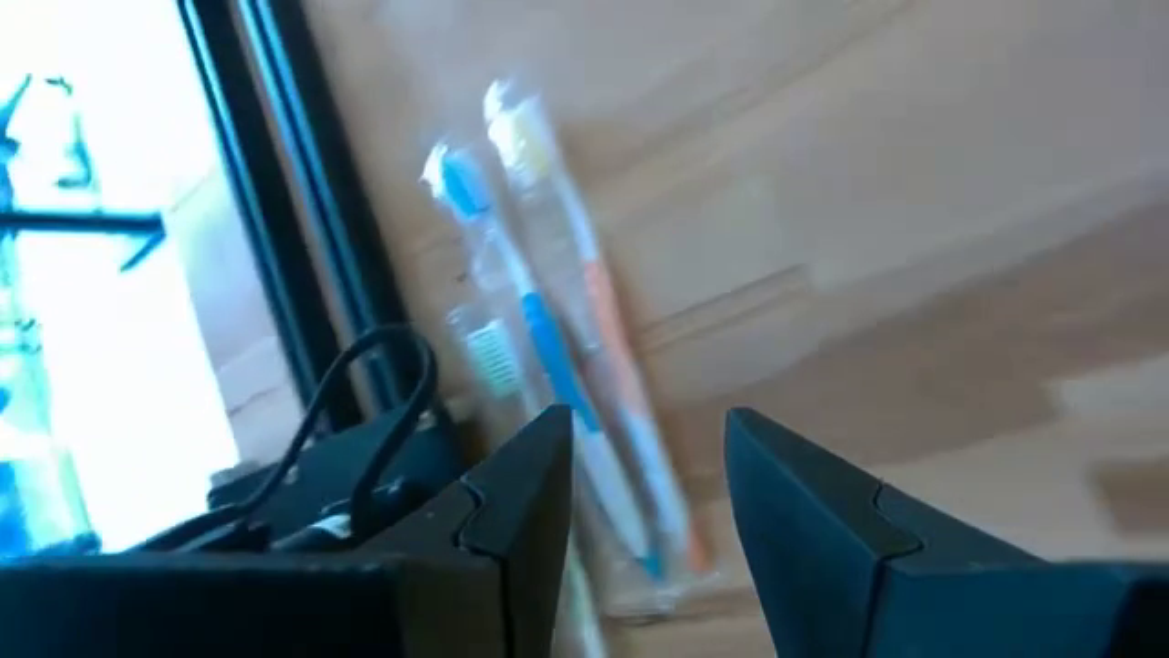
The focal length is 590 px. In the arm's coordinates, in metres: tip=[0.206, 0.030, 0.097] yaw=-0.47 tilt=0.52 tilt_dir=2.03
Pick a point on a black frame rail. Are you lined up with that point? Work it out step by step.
Black frame rail: at (293, 218)
Where the gripper would land: (743, 379)
Gap right in the picture ≈ -0.220 m
Gap up in the picture ≈ 0.069 m
Picture right, in the arm's axes = (cos(yaw), sin(yaw)) = (cos(-0.47), sin(-0.47)) = (0.892, -0.453)
Picture up, in the arm's axes = (-sin(yaw), cos(yaw)) = (0.453, 0.892)
Move = gap right · picture right + gap up · picture up = -0.220 · (0.892, -0.453) + 0.069 · (0.453, 0.892) = (-0.165, 0.161) m
Target = tip + move = (0.206, 0.030) + (-0.165, 0.161) = (0.041, 0.191) m
Distance to move = √((-0.165)² + 0.161²) = 0.231 m
Lined up (within 0.02 m)? 0.231 ≥ 0.02, so no
